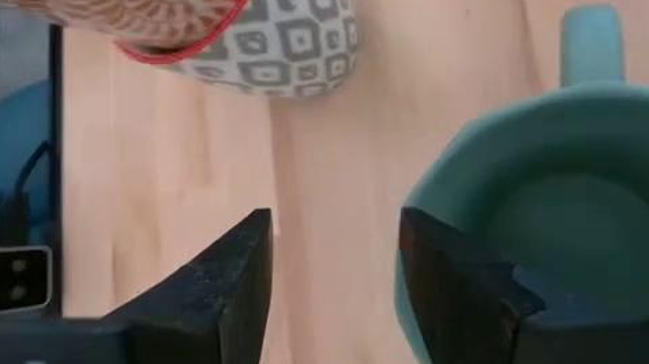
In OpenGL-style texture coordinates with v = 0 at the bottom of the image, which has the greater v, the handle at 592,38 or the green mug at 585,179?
the handle
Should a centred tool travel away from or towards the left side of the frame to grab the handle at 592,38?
away from
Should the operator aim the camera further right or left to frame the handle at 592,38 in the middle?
right
